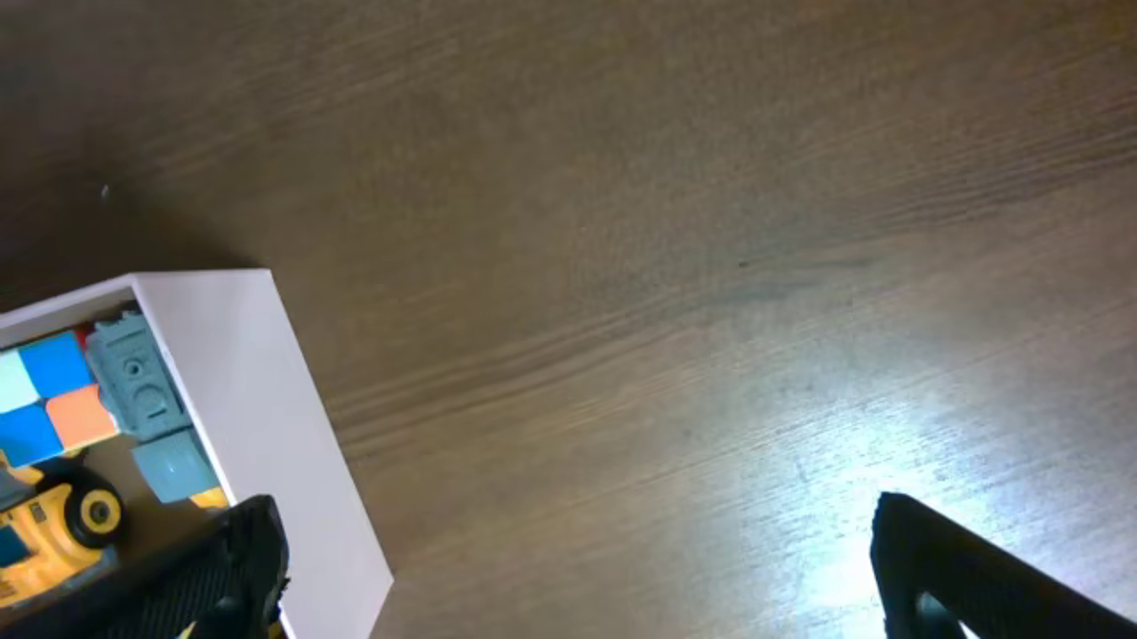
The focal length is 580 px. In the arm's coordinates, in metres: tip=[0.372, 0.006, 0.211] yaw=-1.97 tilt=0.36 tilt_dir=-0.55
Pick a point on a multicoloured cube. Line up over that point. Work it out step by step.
Multicoloured cube: at (57, 419)
Where the gripper would land: (542, 350)
Gap right in the image ≈ -0.215 m
Gap up in the image ≈ -0.025 m
Image right, in the arm's axes = (cos(yaw), sin(yaw)) = (cos(-1.97), sin(-1.97)) = (-0.389, -0.921)
Image up, in the arm's axes = (-sin(yaw), cos(yaw)) = (0.921, -0.389)
Move = gap right × image right + gap up × image up = -0.215 × (-0.389, -0.921) + (-0.025) × (0.921, -0.389) = (0.061, 0.208) m
Goal = tip + move = (0.372, 0.006) + (0.061, 0.208) = (0.433, 0.214) m
Length of the move = √(0.061² + 0.208²) = 0.217 m
Lined up already (within 0.02 m)? 0.217 ≥ 0.02, so no
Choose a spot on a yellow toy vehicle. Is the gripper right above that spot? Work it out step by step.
Yellow toy vehicle: at (61, 524)
Where the gripper would land: (542, 350)
Gap right in the image ≈ -0.228 m
Gap up in the image ≈ -0.079 m
Image right, in the arm's axes = (cos(yaw), sin(yaw)) = (cos(-1.97), sin(-1.97)) = (-0.389, -0.921)
Image up, in the arm's axes = (-sin(yaw), cos(yaw)) = (0.921, -0.389)
Move = gap right × image right + gap up × image up = -0.228 × (-0.389, -0.921) + (-0.079) × (0.921, -0.389) = (0.016, 0.241) m
Goal = tip + move = (0.372, 0.006) + (0.016, 0.241) = (0.388, 0.247) m
Length of the move = √(0.016² + 0.241²) = 0.242 m
Lined up (within 0.02 m)? 0.242 ≥ 0.02, so no
